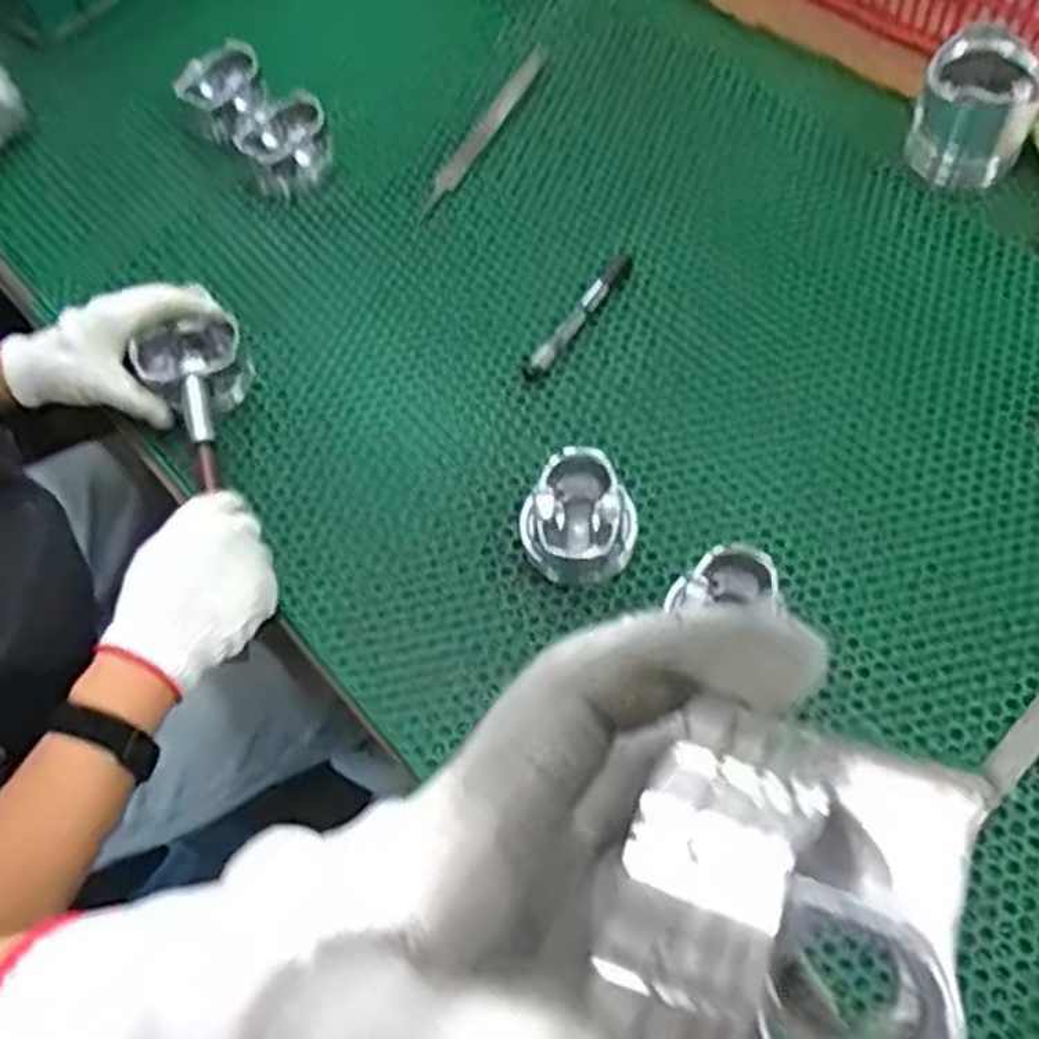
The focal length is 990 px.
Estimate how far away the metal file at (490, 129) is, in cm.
91.2
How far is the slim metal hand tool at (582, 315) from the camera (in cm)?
79.4
